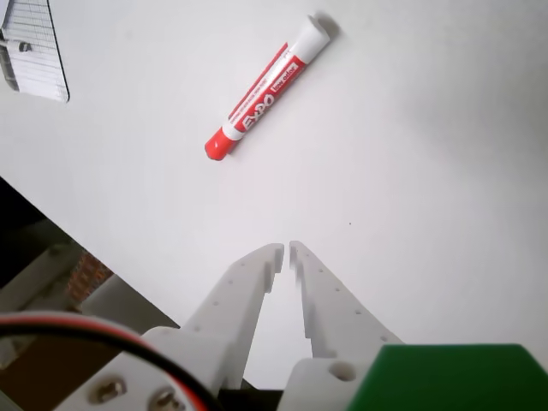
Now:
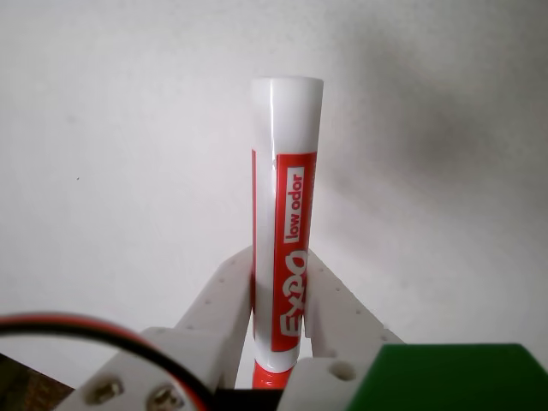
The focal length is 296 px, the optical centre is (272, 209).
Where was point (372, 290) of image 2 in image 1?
[325, 225]
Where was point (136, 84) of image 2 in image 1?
[169, 23]
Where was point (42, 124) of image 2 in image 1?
[104, 44]
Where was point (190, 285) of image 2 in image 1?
[192, 192]
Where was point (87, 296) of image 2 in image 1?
[121, 185]
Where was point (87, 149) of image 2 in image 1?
[132, 68]
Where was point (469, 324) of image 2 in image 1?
[402, 274]
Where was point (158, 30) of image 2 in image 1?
out of view
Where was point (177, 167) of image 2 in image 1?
[191, 93]
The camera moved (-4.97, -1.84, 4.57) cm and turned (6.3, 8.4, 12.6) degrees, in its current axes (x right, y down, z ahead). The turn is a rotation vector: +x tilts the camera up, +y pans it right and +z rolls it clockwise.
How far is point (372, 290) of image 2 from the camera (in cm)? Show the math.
In image 1: (325, 225)
Lens distortion: small
Without the rotation = (325, 225) rotated by (-6.3, -8.4, -12.6) degrees = (287, 250)
Disparity in x = 287 − 372 = -85 px
Pixels from centre = 287 − 272 = 15 px
Depth = (focal length × move right − pixels from centre × move ahead) ÷ disparity = (296 × (-4.97) − 15 × 4.57) ÷ (-85) = (-1471.12 − 68.55) ÷ (-85) = -1539.67 ÷ (-85) = 18.1 cm
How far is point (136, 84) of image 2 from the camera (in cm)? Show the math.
In image 1: (169, 23)
Lens distortion: small
Without the rotation = (169, 23) rotated by (-6.3, -8.4, -12.6) degrees = (89, 85)
Disparity in x = 89 − 136 = -47 px
Pixels from centre = 89 − 272 = -183 px
Depth = (focal length × move right − pixels from centre × move ahead) ÷ disparity = (296 × (-4.97) − (-183) × 4.57) ÷ (-47) = (-1471.12 − (-836.31)) ÷ (-47) = -634.81 ÷ (-47) = 13.5 cm
